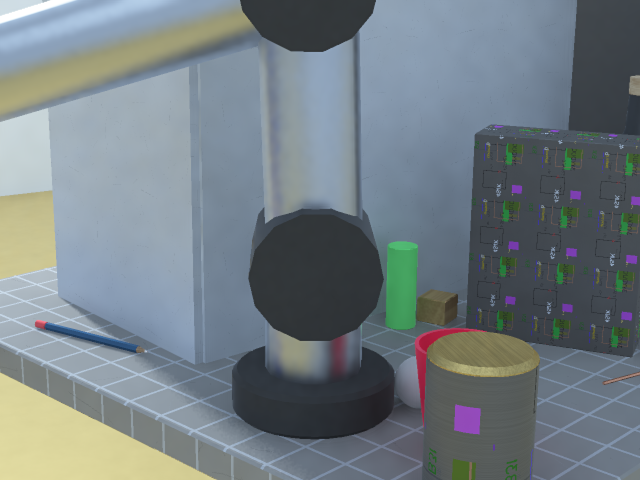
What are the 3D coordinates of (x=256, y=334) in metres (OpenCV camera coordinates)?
(-0.059, 0.087, 1.043)

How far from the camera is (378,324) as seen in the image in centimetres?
111.5

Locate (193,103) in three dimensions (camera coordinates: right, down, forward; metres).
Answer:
(-0.106, -0.114, 0.948)

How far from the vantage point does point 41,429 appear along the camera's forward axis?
8.211 ft

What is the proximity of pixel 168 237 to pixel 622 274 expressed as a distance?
0.409 meters

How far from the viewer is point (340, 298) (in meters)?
0.841

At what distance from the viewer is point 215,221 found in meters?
0.985

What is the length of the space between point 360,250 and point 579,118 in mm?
789

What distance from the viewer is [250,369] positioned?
905 millimetres

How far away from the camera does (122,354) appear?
1.030 m

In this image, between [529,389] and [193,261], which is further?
[193,261]

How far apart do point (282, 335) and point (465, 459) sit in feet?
0.664

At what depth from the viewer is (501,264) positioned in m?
1.062

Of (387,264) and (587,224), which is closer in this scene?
(587,224)

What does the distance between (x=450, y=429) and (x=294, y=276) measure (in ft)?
0.578

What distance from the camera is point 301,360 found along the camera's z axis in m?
0.872

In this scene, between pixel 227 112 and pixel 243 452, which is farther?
pixel 227 112
